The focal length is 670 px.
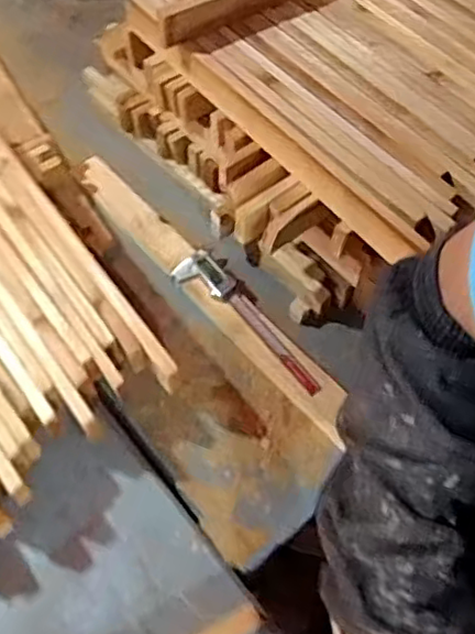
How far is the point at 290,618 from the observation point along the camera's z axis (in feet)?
4.029

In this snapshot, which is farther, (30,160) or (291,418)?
(30,160)

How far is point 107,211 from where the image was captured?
2.950 feet

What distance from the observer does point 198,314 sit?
0.841m

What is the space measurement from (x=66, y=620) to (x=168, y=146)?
0.551 m

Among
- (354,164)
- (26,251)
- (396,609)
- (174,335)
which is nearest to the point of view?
(396,609)

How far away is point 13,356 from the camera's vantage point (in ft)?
2.284

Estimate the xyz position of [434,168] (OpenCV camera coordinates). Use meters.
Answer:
(0.203, -0.152, 0.669)

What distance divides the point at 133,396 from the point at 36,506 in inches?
5.67

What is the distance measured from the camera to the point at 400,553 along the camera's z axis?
42.9 centimetres

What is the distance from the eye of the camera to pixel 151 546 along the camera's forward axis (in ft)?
2.331

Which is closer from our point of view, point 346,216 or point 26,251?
point 346,216

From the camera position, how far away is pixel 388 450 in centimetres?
43.8

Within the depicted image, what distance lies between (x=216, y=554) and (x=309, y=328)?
281 mm

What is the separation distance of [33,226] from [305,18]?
407 millimetres

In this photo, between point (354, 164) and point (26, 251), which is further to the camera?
point (26, 251)

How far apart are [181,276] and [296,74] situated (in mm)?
289

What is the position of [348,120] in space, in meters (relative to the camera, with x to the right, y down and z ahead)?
(0.119, -0.211, 0.696)

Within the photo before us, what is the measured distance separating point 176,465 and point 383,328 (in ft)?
1.303

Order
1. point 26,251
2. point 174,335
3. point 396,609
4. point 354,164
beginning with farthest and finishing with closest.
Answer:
point 174,335 > point 26,251 > point 354,164 > point 396,609

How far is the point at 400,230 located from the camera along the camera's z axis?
63.4 cm

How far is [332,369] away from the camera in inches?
33.44

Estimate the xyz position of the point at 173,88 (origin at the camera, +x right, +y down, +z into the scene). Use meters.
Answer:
(-0.079, -0.279, 0.791)
